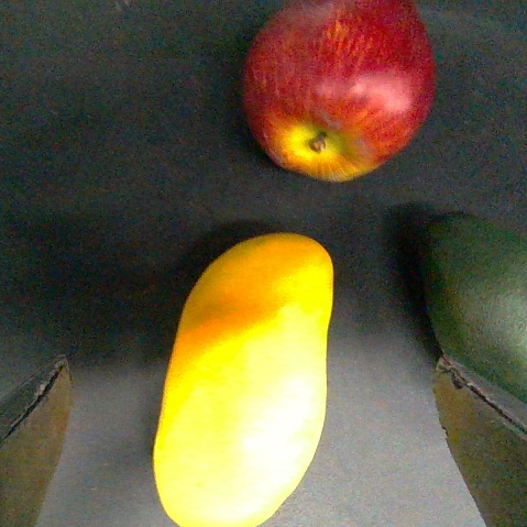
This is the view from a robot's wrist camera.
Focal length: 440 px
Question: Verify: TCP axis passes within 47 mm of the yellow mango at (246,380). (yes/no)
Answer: Yes

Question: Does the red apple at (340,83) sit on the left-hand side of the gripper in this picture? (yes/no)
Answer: No

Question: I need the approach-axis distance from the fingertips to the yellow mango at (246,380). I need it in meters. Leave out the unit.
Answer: 0.03

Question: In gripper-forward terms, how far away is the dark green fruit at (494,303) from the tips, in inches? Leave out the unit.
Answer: 2

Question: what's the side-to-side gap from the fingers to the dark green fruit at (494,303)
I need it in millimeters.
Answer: right 96

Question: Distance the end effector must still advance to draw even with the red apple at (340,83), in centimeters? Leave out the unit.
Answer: 8

